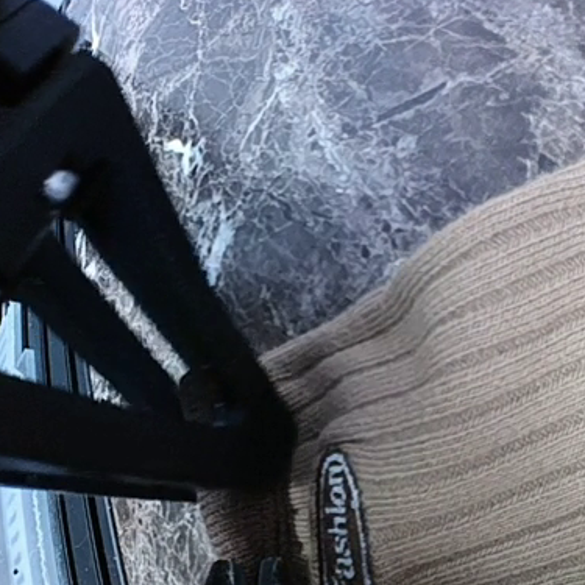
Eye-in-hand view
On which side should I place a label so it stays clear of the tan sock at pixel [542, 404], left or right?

Left.

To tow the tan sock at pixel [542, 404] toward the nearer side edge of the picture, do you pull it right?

Yes.

